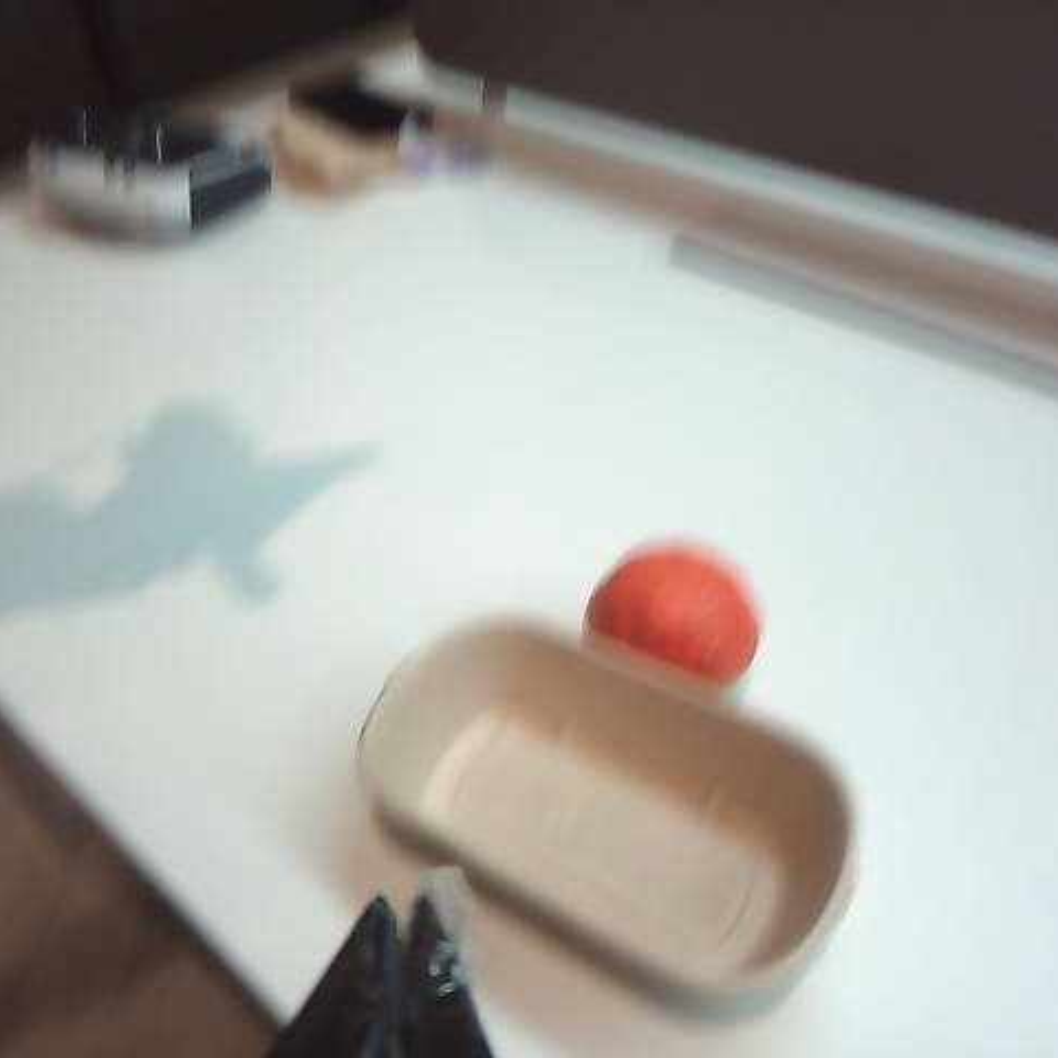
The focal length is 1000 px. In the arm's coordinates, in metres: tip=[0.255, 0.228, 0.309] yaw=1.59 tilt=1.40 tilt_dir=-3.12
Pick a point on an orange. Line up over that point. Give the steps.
Orange: at (671, 611)
Where the gripper would land: below the image
Gap right in the image: about 0.065 m
Gap up in the image: about 0.246 m
Image right, in the arm's axes = (cos(yaw), sin(yaw)) = (cos(1.59), sin(1.59)) = (-0.019, 1.000)
Image up, in the arm's axes = (-sin(yaw), cos(yaw)) = (-1.000, -0.019)
Move = gap right * image right + gap up * image up = 0.065 * (-0.019, 1.000) + 0.246 * (-1.000, -0.019) = (-0.247, 0.060) m
Goal = tip + move = (0.255, 0.228) + (-0.247, 0.060) = (0.008, 0.288) m
Length of the move = sqrt((-0.247)^2 + 0.060^2) = 0.254 m
Lined up before moving (within 0.02 m)? 0.254 >= 0.02, so no
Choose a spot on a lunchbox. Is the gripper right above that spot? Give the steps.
Lunchbox: at (611, 818)
Where the gripper would land: below the image
Gap right in the image: about 0.038 m
Gap up in the image: about 0.187 m
Image right, in the arm's axes = (cos(yaw), sin(yaw)) = (cos(1.59), sin(1.59)) = (-0.019, 1.000)
Image up, in the arm's axes = (-sin(yaw), cos(yaw)) = (-1.000, -0.019)
Move = gap right * image right + gap up * image up = 0.038 * (-0.019, 1.000) + 0.187 * (-1.000, -0.019) = (-0.188, 0.034) m
Goal = tip + move = (0.255, 0.228) + (-0.188, 0.034) = (0.067, 0.262) m
Length of the move = sqrt((-0.188)^2 + 0.034^2) = 0.191 m
Lined up (within 0.02 m)? 0.191 >= 0.02, so no
